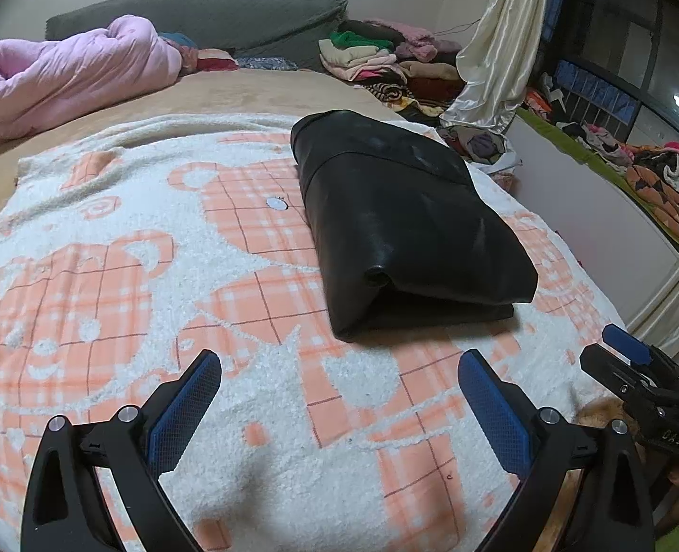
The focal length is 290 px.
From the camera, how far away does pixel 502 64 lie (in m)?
1.254

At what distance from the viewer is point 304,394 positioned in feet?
0.601

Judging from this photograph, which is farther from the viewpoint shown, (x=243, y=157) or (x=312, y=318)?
(x=243, y=157)

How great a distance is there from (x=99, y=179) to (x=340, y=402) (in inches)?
16.48

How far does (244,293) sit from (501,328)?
255 millimetres

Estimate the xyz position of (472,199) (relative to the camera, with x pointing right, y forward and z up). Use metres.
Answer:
(0.140, 0.277, 0.080)

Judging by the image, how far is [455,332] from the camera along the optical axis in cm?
25.3

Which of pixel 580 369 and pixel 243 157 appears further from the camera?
pixel 243 157

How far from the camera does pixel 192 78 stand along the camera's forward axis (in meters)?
0.982

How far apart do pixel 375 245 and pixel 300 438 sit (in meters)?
0.133

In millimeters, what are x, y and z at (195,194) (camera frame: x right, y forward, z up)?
(-172, 311, 98)

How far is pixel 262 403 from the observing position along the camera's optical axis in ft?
0.563

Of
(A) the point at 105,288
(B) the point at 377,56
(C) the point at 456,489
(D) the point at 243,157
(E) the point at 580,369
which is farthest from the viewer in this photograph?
(B) the point at 377,56

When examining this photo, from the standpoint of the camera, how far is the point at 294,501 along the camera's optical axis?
129mm

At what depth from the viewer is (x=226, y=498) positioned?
4.69 inches

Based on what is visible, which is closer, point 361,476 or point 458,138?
point 361,476

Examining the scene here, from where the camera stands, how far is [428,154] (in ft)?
1.032

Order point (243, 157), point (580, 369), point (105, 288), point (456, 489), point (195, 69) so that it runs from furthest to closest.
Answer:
1. point (195, 69)
2. point (243, 157)
3. point (580, 369)
4. point (105, 288)
5. point (456, 489)

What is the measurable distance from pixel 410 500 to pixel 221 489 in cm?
11.5

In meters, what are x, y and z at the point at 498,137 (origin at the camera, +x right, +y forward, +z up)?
(0.953, 1.417, 0.828)

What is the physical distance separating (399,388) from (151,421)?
0.568ft

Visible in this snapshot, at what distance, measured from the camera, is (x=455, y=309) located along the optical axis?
24.0 cm

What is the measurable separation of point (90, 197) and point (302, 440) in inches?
15.34
